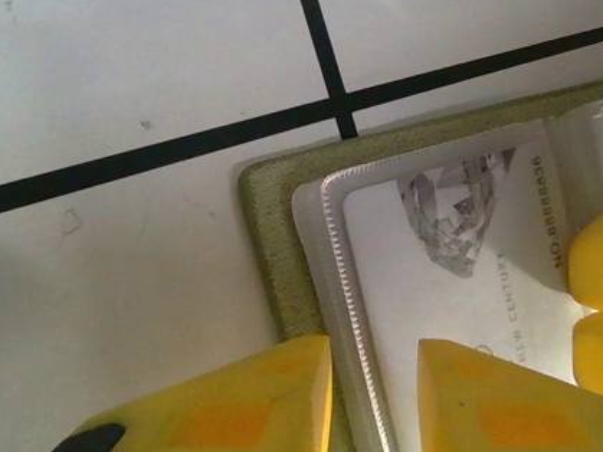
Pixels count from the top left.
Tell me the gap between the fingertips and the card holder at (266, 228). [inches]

1.2

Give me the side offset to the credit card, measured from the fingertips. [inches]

right 0.7

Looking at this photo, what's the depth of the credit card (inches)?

4.3

